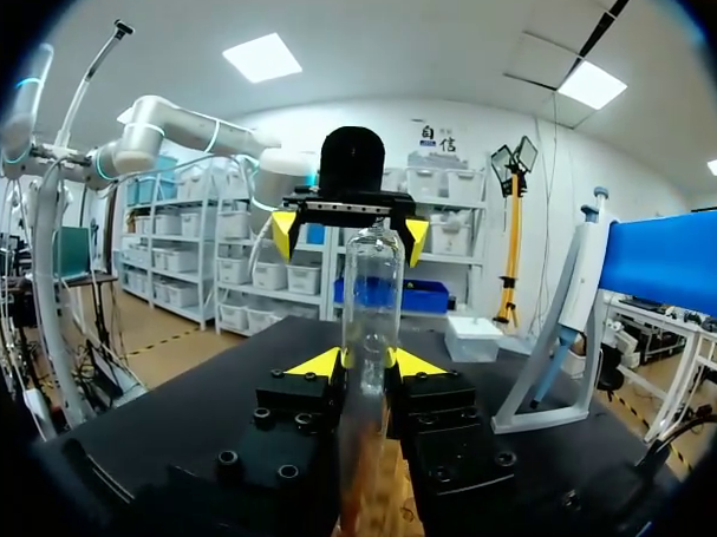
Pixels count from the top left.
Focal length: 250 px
**Depth of point <390, 150> from the viewer? Roughly is fine. Write numbers in words.**
two hundred twenty-five centimetres

**How far away from the viewer does point <414, 275> sit? Roughly is fine. Write numbers in words.**
two hundred thirty-two centimetres

**I'd like the distance from the camera to point <313, 78>. Roughly is fine. Write numbers in words.**
one hundred ninety-eight centimetres

**What's the distance to point <178, 272> from the camera position? Roughly is fine. Write numbers in words.**
two hundred thirty-two centimetres

